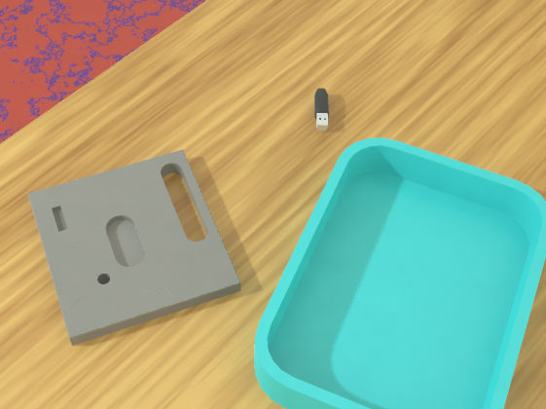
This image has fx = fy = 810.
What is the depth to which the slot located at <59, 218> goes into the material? about 3mm
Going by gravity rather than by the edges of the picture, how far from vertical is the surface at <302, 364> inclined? about 90 deg
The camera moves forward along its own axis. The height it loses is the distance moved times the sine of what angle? about 54 deg
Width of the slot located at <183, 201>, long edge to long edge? about 16mm
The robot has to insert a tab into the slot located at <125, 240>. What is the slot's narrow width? about 20mm
